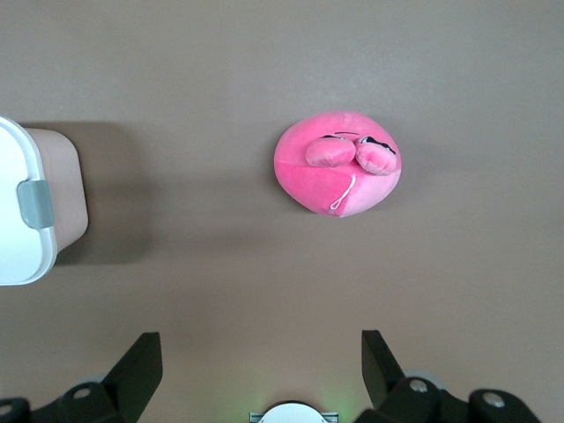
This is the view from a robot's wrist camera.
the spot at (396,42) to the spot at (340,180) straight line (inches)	10.4
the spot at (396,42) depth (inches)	20.9
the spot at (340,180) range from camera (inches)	17.3
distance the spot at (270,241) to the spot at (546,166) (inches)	19.3
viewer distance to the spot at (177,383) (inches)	27.5
